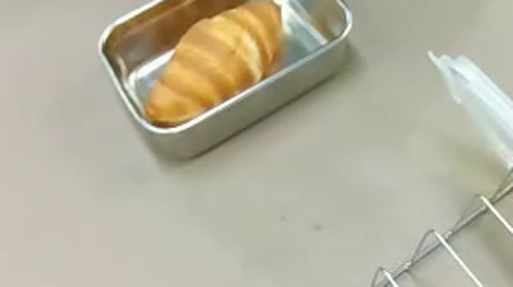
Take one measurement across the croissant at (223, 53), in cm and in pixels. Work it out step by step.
True span ~ 12.6 cm
Edges: (146, 97), (280, 22)
Span in the image = sqrt((280 - 146)**2 + (97 - 22)**2) = 154 px
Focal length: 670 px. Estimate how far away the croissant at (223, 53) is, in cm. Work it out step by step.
Depth = focal length * true span / span in the image = 670 * 12.6 / 154 = 54.8 cm
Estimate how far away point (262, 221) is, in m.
0.484
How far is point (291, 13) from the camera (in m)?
0.592
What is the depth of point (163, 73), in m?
0.525
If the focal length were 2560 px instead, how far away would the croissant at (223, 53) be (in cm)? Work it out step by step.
Depth = focal length * true span / span in the image = 2560 * 12.6 / 154 = 209.5 cm
